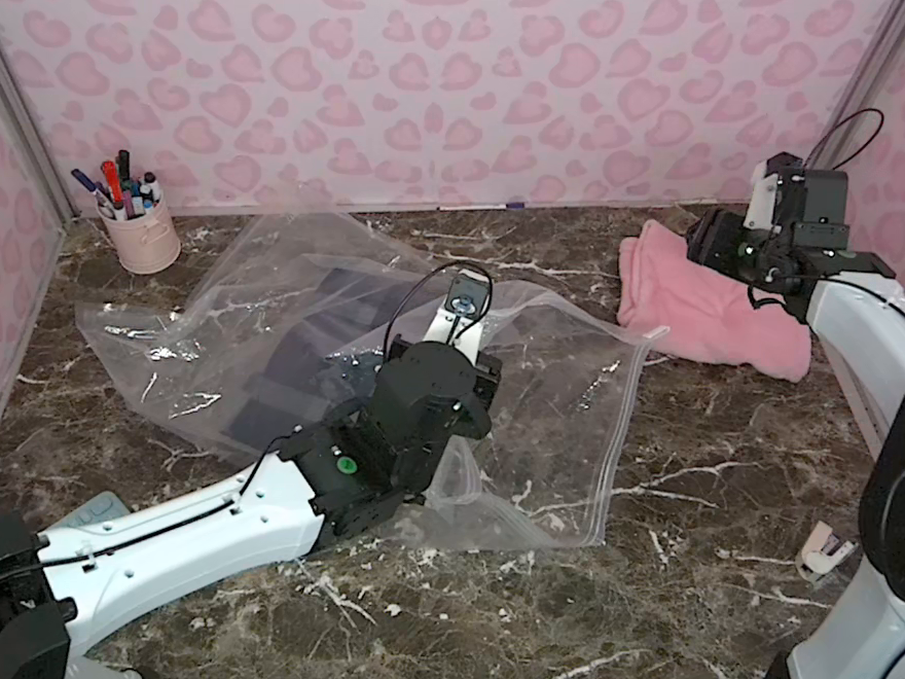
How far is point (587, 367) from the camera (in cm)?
104.8
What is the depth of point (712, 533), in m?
0.90
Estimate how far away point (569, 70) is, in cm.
108.4
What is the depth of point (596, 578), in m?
0.87
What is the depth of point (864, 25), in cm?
103.1
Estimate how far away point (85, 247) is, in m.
1.20
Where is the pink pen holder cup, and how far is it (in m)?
(151, 241), 1.104 m
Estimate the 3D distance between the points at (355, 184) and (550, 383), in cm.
44.8
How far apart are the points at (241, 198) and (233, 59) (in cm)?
26.2
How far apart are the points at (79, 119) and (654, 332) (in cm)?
86.0
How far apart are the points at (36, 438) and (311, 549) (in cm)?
58.9
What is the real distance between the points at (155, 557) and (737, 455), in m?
0.76
